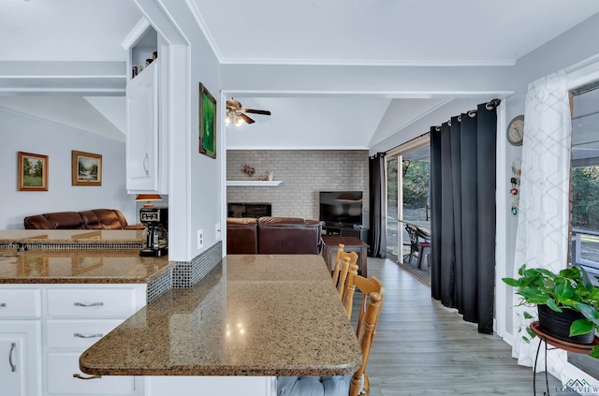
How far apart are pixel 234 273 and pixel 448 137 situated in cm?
262

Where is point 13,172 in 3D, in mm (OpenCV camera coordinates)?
(-3916, -346, 3990)

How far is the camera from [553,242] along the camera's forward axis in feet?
6.61

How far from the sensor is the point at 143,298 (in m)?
1.40

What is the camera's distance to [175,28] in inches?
56.9

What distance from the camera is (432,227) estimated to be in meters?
3.41

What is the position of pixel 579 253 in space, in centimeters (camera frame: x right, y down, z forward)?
(195, 39, 203)

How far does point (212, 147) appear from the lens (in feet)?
6.53

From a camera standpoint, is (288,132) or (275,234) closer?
(275,234)

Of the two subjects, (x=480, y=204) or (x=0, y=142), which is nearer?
(x=480, y=204)

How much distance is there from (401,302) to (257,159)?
14.3 feet

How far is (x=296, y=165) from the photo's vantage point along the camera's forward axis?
21.6ft

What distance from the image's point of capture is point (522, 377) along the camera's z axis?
6.73 feet

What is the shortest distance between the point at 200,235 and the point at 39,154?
4.34 meters

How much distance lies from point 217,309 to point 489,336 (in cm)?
254

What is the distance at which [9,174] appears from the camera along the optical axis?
12.9 feet

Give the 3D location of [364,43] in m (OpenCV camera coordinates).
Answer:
(0.46, -1.09, 2.05)

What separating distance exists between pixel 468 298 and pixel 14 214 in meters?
5.71

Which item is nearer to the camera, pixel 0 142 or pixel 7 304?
pixel 7 304

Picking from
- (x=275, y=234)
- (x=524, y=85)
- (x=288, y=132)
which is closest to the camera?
(x=524, y=85)

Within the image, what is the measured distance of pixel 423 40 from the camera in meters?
2.02

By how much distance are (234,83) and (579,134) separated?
2510 mm

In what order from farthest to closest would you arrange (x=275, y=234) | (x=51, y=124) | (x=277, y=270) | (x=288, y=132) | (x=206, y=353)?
(x=288, y=132) → (x=51, y=124) → (x=275, y=234) → (x=277, y=270) → (x=206, y=353)
